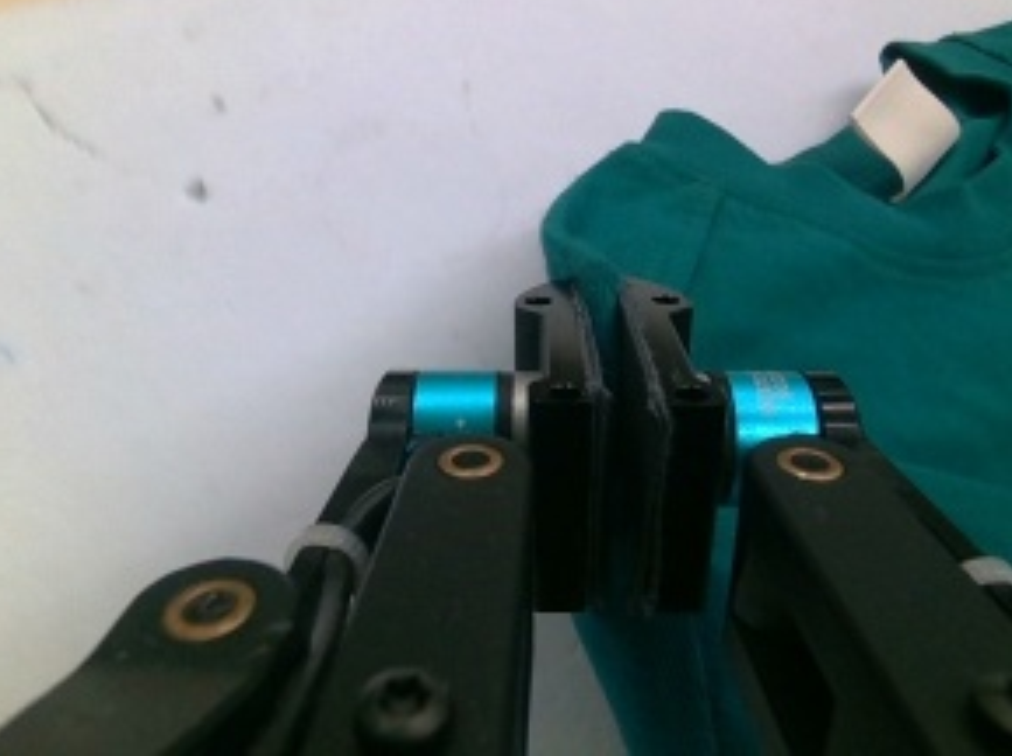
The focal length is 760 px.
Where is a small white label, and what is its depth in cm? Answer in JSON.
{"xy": [908, 124], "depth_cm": 22.1}
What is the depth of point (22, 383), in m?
0.157
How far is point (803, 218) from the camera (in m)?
0.200
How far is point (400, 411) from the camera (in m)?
0.091
